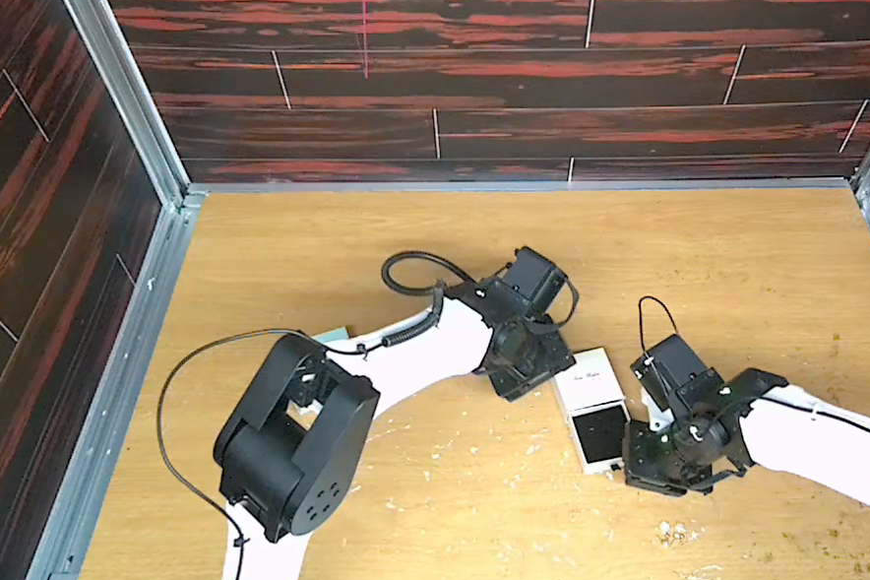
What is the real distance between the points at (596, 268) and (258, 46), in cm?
59.6
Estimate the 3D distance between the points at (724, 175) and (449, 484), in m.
0.704
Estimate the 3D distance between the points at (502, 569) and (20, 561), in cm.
57.8
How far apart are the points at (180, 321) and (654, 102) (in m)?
0.784
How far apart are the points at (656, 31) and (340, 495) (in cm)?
76.5
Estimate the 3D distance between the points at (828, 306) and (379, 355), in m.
0.776
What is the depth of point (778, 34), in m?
1.022
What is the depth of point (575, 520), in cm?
87.7
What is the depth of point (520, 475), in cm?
91.3
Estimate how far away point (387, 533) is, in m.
0.874
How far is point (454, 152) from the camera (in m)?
1.197
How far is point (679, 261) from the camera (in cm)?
113.5
